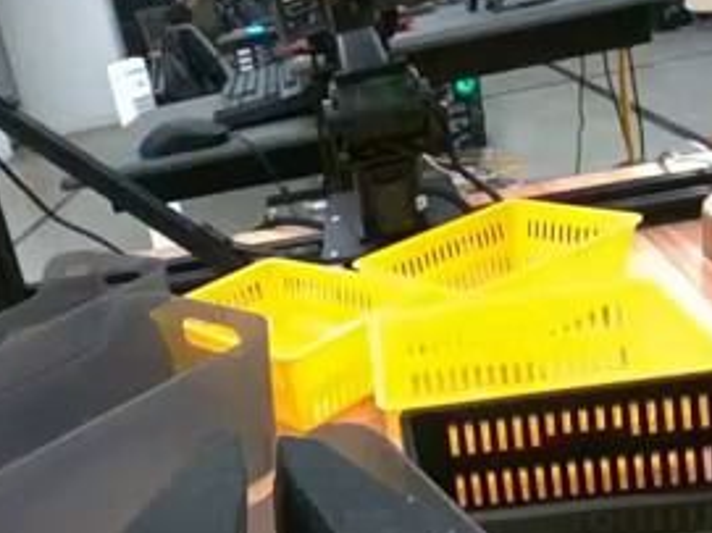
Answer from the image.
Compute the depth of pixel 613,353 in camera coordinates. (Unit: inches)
about 20.9 inches
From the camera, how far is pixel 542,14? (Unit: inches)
about 42.4 inches
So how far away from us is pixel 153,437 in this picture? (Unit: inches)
about 15.6 inches
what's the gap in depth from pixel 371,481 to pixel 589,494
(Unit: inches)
about 12.0 inches
